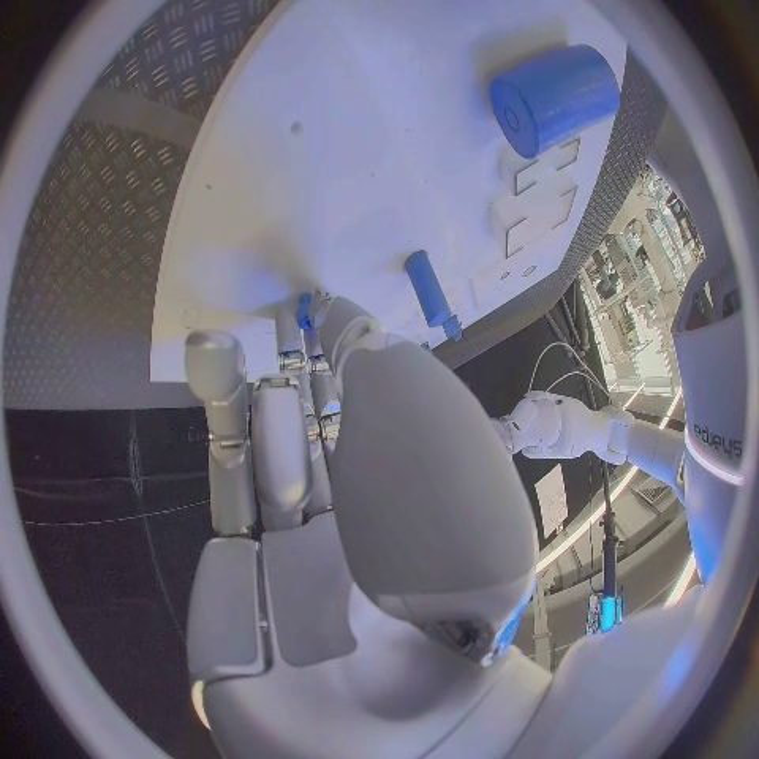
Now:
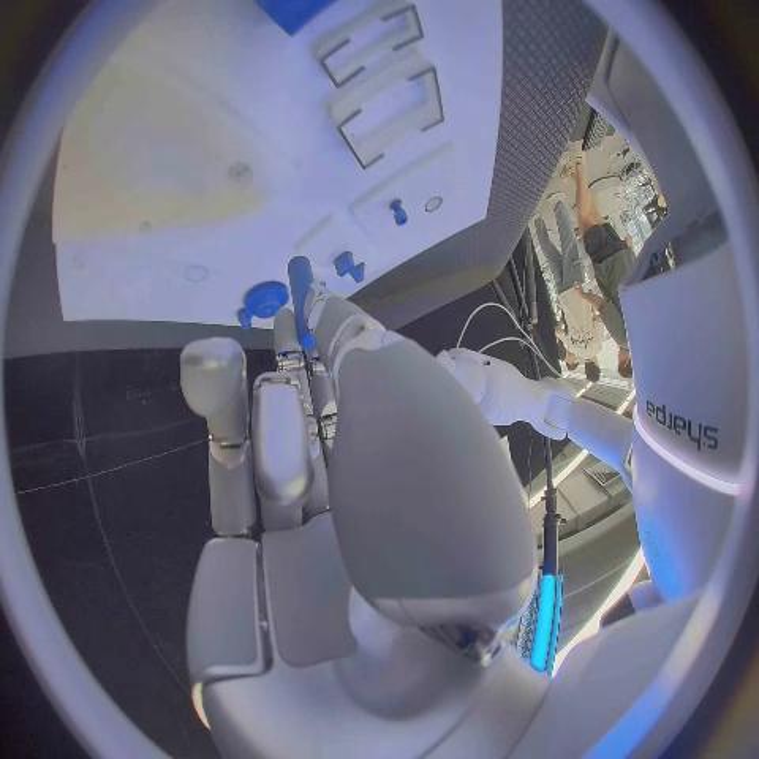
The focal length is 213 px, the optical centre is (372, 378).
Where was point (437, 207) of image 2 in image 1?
[531, 273]
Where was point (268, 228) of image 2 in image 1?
[404, 301]
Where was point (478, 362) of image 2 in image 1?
[553, 403]
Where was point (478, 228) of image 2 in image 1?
[549, 277]
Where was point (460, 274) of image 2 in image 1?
[523, 315]
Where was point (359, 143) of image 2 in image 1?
[513, 241]
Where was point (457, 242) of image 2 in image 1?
[530, 292]
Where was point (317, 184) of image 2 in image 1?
[458, 265]
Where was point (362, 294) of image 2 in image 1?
[445, 346]
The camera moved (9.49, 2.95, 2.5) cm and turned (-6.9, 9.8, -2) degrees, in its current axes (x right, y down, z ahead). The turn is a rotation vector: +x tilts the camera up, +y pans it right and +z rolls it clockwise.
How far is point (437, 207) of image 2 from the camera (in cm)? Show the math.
In image 1: (531, 273)
Lens distortion: too large to triangulate
Estimated depth ≈ 21.7 cm
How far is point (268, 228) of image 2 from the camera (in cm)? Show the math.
In image 1: (404, 301)
Lens distortion: too large to triangulate
Estimated depth ≈ 16.3 cm
